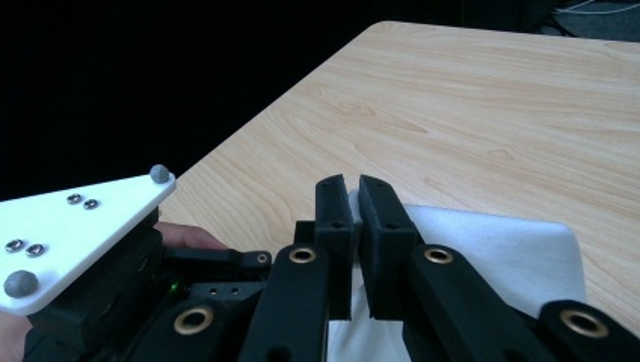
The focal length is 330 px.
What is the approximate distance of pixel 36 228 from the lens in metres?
0.10

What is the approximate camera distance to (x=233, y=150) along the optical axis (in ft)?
1.42

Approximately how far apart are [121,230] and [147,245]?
0.03 m

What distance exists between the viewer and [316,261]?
0.228ft

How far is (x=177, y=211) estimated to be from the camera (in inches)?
15.23

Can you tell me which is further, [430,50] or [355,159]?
[430,50]

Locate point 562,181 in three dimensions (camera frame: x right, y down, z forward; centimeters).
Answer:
(18.9, 0.1, 25.4)

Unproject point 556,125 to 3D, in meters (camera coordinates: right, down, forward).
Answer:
(0.211, -0.049, 0.290)

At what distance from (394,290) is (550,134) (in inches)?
11.22

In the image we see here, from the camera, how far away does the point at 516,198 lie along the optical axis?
0.843ft

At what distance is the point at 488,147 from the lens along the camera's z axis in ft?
0.98

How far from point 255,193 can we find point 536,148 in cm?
27.3

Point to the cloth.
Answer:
(489, 242)

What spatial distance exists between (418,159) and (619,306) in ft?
0.58

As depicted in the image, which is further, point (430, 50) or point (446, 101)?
point (430, 50)

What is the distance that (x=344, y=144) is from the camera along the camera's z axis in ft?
1.20

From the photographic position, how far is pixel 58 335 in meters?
0.11
